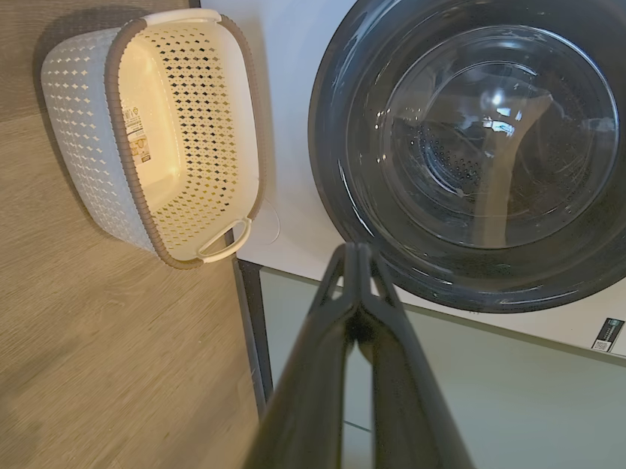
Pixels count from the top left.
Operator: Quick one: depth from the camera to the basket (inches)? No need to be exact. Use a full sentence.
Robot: The distance between the camera and the basket comes out to 22 inches.
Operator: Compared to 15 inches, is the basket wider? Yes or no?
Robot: No
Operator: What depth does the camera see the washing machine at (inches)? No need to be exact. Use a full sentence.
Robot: The z-distance from the camera to the washing machine is 19 inches.
